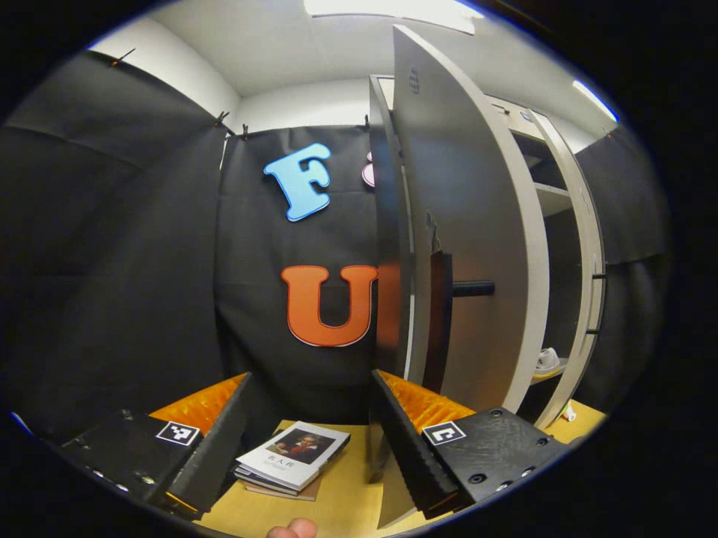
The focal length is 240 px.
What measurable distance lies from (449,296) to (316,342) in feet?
2.27

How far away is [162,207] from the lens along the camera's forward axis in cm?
45.7

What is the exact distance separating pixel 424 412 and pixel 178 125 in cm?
89.5

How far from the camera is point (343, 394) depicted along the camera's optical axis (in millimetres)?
713

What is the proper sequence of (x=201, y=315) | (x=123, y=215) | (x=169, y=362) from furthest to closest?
(x=201, y=315)
(x=169, y=362)
(x=123, y=215)

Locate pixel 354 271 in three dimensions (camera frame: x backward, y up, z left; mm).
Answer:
(-779, -10, 13)

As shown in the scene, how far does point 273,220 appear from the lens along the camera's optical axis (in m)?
0.79

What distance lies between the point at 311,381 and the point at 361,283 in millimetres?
416

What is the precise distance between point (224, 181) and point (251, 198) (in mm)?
135

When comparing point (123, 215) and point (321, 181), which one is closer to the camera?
point (123, 215)

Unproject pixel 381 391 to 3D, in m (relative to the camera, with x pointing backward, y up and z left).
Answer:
(-0.126, -0.082, -0.016)

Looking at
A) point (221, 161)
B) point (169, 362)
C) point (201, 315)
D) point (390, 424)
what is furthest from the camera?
point (221, 161)

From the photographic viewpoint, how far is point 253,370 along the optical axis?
71.2cm

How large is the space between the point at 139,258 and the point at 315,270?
541 mm

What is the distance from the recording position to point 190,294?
56.0cm

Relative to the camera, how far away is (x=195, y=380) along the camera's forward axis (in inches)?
20.23

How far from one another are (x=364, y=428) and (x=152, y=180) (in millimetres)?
1076

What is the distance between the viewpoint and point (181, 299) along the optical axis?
0.52 metres

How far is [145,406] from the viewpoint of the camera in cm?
30.8

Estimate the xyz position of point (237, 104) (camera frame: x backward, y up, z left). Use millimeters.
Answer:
(-1121, 1330, 772)

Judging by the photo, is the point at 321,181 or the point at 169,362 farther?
the point at 321,181

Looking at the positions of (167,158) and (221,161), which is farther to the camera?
(221,161)

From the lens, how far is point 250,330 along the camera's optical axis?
70.5cm
